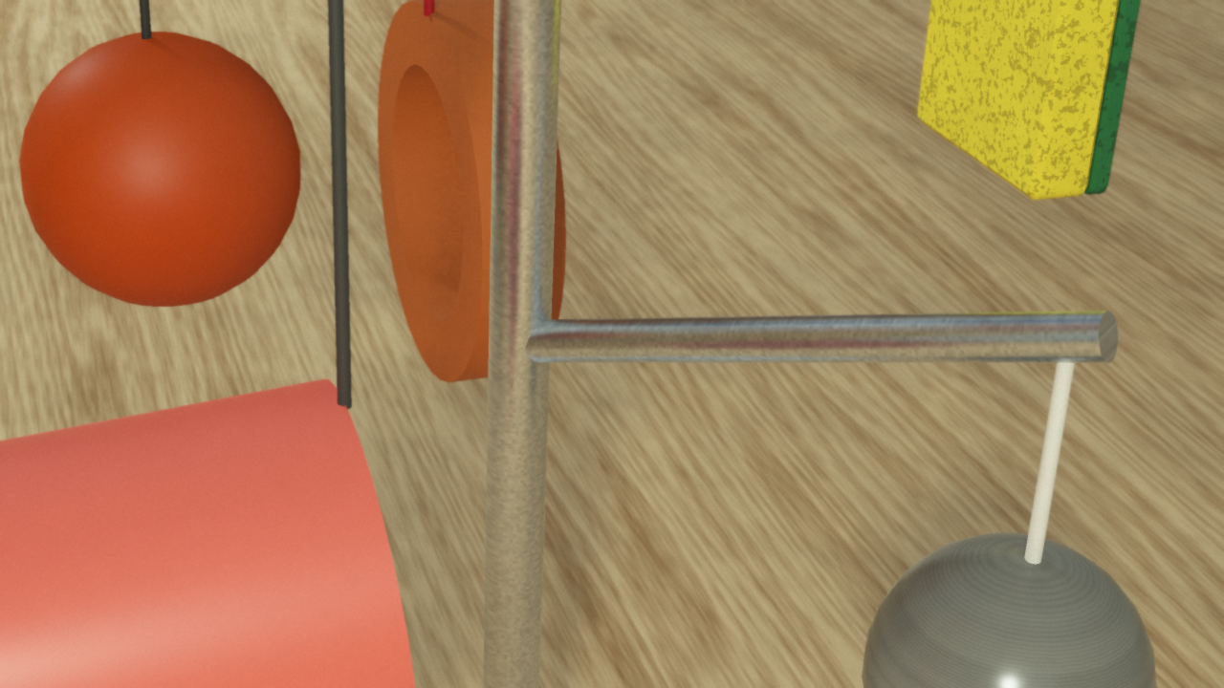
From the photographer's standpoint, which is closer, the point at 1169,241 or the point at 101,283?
the point at 101,283

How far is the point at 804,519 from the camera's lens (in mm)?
807

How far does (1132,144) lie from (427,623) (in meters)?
0.740

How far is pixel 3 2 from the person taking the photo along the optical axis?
146.6 cm

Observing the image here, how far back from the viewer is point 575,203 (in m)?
1.131

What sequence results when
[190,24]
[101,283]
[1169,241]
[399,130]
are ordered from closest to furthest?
[101,283]
[399,130]
[1169,241]
[190,24]

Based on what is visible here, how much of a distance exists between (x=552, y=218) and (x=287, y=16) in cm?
105.7

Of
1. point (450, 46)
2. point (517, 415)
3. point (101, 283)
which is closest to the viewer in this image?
point (101, 283)

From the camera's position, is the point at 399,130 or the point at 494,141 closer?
the point at 494,141

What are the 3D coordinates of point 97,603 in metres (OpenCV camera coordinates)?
(-0.091, 0.046, 0.327)

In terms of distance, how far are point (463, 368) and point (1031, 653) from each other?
0.198 metres

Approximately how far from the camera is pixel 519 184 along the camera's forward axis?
451 mm

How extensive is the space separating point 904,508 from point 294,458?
1.670 ft

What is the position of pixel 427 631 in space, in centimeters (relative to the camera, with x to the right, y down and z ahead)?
(-7.1, 11.1, 71.9)

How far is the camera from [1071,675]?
399mm

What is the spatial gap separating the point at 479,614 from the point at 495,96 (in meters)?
0.330

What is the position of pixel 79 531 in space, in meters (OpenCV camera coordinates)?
(-0.095, 0.034, 0.333)

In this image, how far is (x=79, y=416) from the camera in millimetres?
862

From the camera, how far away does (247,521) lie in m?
0.339

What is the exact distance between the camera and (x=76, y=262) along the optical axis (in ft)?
1.433

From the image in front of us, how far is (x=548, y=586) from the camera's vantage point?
751mm

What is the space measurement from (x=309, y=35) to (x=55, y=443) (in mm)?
1105

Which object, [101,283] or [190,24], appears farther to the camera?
[190,24]
